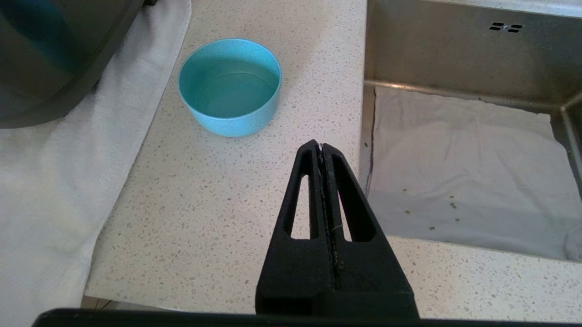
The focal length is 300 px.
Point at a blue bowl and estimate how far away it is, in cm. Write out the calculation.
Location: (230, 86)
Edge pixels: (220, 135), (236, 38)
Size in the image = √((236 − 220)² + (135 − 38)²) = 98 px
Real size ≈ 10.6 cm
Depth = focal length × real size ÷ size in the image = 300 × 10.6 ÷ 98 = 32.4 cm
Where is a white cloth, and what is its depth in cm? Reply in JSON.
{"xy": [50, 168], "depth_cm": 31.7}
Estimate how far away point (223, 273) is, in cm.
28.2
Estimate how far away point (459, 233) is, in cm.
48.4
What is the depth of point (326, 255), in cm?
7.6
